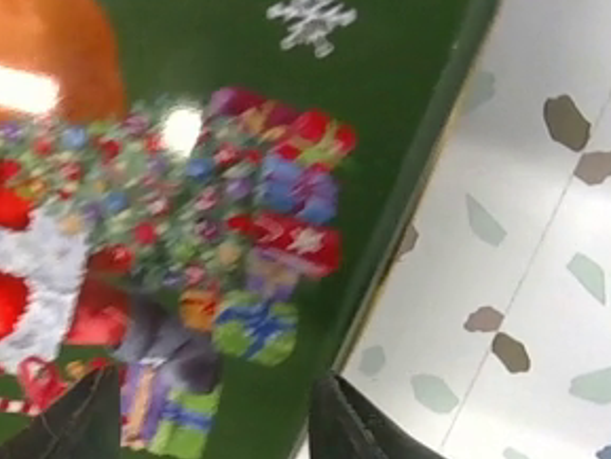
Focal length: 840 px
Pixel (43,320) is how far from pixel (239,356)? (in cm)
Roughly 4.2 cm

Now determine: pixel (66,445) or pixel (330,155), which is farther from the camera?
Pixel (330,155)

Would pixel (544,229) be more than 13 cm from the camera in this shot?
Yes

